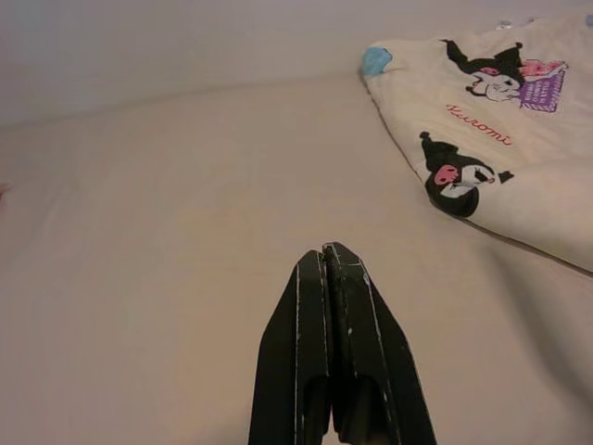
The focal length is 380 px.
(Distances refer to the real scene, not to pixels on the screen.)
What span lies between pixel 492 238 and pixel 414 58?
0.499 metres

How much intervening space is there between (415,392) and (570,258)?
1.931ft

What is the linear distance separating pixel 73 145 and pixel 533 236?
0.932m

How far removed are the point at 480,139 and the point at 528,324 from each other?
34.2cm

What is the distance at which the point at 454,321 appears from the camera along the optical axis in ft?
1.580

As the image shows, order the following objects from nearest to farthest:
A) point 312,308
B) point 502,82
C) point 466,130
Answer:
1. point 312,308
2. point 466,130
3. point 502,82

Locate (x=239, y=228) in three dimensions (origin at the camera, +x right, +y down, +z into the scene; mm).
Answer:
(-95, 10, 627)

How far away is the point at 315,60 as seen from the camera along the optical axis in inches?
37.20

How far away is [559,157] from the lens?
0.668 metres

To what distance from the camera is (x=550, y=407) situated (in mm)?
415

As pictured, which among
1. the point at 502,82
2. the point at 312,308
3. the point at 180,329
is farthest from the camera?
the point at 502,82

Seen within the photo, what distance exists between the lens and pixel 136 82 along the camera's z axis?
93.6cm

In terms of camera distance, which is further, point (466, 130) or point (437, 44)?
point (437, 44)

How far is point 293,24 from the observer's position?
0.878m

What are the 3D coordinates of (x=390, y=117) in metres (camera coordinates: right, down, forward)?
(0.188, -0.215, 0.781)

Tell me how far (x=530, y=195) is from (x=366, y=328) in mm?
566

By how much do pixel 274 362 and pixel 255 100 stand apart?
905 millimetres

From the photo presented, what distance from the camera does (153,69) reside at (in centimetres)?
91.7

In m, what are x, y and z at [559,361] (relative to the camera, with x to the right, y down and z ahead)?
(0.305, 0.161, 0.447)

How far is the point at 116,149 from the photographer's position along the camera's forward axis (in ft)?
2.749

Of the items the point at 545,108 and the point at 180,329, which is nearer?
the point at 180,329

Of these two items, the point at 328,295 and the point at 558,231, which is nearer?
the point at 328,295

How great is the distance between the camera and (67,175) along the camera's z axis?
0.812 metres
